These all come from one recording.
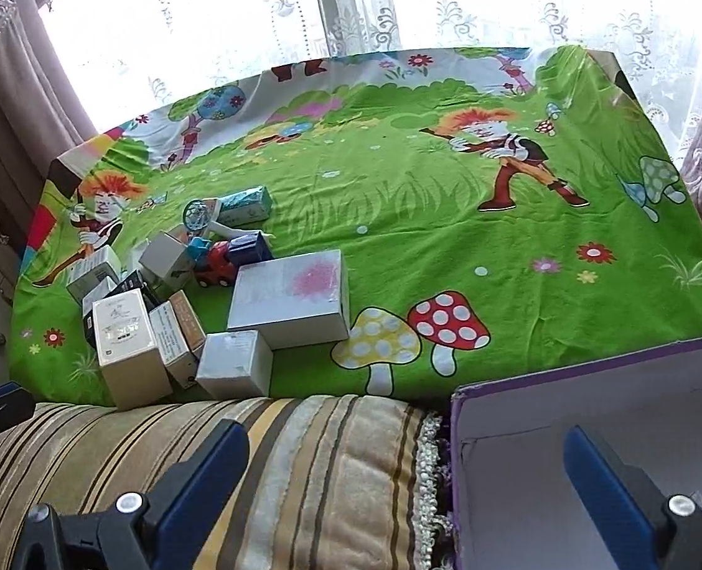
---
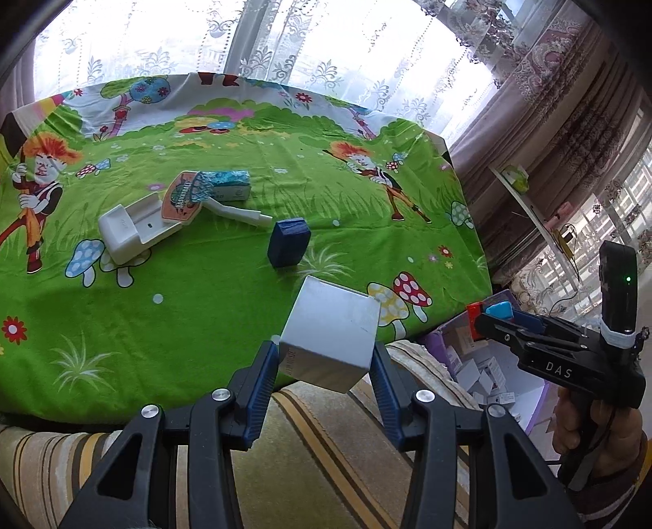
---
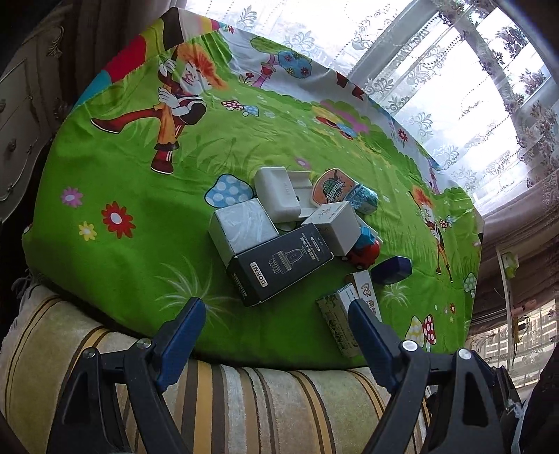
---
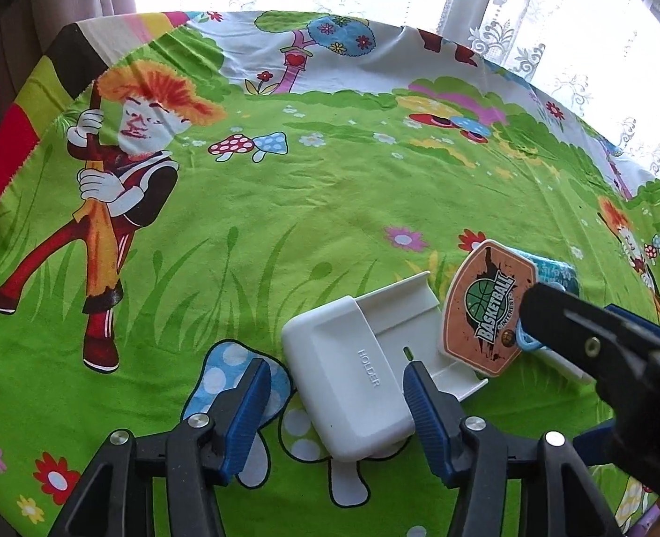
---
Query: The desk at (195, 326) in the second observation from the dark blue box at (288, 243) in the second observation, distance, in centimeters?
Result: Around 11.1 centimetres.
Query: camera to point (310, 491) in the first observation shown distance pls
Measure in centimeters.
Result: Around 16.0 centimetres.
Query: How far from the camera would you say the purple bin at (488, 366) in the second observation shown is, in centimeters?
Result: Estimated at 38.9 centimetres.
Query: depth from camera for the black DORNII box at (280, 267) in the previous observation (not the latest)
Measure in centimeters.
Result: Depth: 16.6 centimetres.
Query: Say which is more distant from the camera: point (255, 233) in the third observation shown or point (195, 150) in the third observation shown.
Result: Point (195, 150) in the third observation shown lies farther out.
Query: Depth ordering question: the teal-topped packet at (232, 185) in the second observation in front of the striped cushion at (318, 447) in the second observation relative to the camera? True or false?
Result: False.
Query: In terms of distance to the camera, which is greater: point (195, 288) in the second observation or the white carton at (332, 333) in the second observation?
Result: Point (195, 288) in the second observation is more distant.
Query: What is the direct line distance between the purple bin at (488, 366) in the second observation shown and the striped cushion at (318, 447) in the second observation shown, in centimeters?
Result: Roughly 42.7 centimetres in a straight line.
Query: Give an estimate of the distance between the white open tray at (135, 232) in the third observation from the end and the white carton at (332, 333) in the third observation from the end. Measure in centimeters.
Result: Around 20.7 centimetres, point to point.
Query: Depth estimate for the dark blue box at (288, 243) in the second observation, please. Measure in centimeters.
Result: It's about 22.6 centimetres away.
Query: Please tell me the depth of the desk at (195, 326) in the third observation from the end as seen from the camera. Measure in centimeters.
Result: Maybe 19.1 centimetres.
